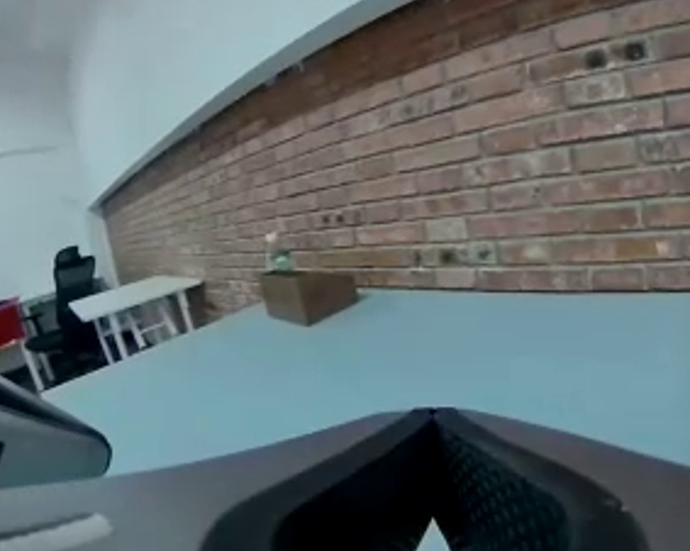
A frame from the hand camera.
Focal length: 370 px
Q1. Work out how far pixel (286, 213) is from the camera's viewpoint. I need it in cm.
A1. 122.9

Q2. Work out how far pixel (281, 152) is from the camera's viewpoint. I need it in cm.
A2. 115.9

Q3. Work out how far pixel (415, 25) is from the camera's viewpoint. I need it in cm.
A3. 69.6

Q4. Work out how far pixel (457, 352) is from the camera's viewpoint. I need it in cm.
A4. 56.0

